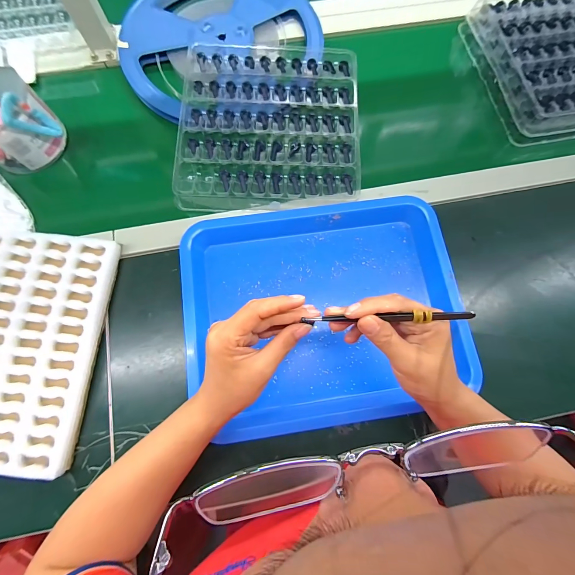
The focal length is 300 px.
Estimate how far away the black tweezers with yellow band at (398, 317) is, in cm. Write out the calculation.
Edges: (302, 319), (475, 316)
Actual span ≈ 14.3 cm
Apparent span = sqrt((475 - 302)^2 + (319 - 316)^2) = 173 px
Distance from the camera = focal length * actual span / apparent span = 300 * 14.3 / 173 = 24.8 cm
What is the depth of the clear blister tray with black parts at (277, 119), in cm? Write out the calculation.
Edges: (177, 129), (358, 129)
Actual span ≈ 26.4 cm
Apparent span = 358 - 177 = 181 px
Distance from the camera = focal length * actual span / apparent span = 300 * 26.4 / 181 = 43.8 cm
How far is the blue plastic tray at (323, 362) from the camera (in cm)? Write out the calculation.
Edges: (184, 338), (459, 292)
Actual span ≈ 34.7 cm
Apparent span = sqrt((459 - 184)^2 + (338 - 292)^2) = 279 px
Distance from the camera = focal length * actual span / apparent span = 300 * 34.7 / 279 = 37.3 cm
